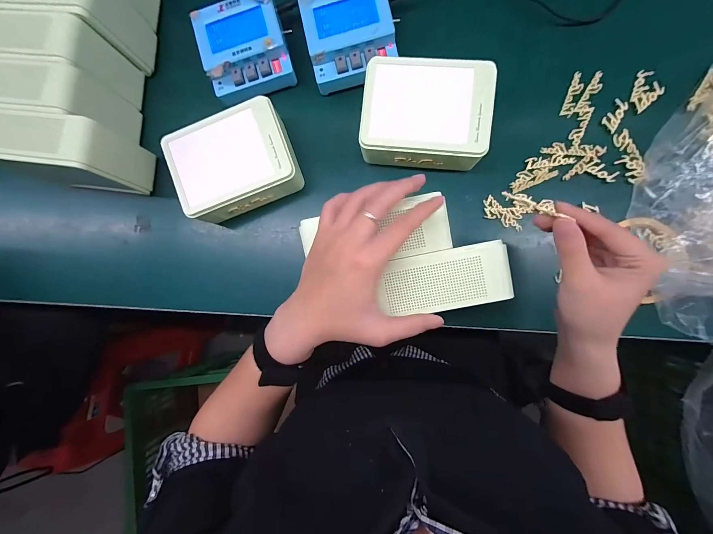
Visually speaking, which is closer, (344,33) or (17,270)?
(344,33)

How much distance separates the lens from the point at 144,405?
77.0cm

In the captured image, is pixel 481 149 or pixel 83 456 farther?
pixel 83 456

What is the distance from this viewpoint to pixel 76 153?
1.045ft

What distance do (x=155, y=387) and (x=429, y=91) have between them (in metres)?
0.921

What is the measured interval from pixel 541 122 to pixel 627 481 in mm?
391

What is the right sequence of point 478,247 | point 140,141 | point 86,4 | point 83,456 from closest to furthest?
1. point 478,247
2. point 86,4
3. point 140,141
4. point 83,456

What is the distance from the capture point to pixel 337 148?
1.299 ft

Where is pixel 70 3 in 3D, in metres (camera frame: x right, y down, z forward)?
(-0.300, -0.276, 0.316)

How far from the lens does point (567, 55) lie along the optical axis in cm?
36.5

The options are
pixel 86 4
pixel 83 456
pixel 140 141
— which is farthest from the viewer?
pixel 83 456

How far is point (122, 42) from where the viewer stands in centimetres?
36.4

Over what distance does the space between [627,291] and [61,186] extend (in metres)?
0.663

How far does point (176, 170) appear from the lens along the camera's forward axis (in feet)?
1.162

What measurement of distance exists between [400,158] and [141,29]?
375 millimetres

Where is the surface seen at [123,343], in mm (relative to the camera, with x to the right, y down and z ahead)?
(-601, 198, 779)

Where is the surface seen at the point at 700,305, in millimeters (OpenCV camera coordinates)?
(333, 37, 292)

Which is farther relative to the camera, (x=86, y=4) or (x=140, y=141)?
(x=140, y=141)

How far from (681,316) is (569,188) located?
16.9cm

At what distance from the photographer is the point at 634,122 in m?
0.352

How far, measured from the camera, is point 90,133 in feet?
1.073

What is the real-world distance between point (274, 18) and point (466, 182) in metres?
0.301

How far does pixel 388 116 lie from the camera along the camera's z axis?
0.336m
